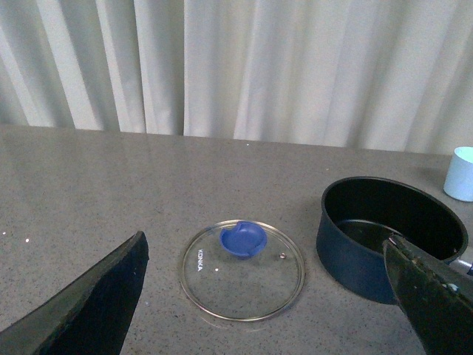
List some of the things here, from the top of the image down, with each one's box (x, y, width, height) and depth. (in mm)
light blue cup: [443, 146, 30, 56], 531 mm
dark blue pot: [316, 177, 152, 127], 473 mm
glass pot lid: [180, 220, 124, 101], 395 mm

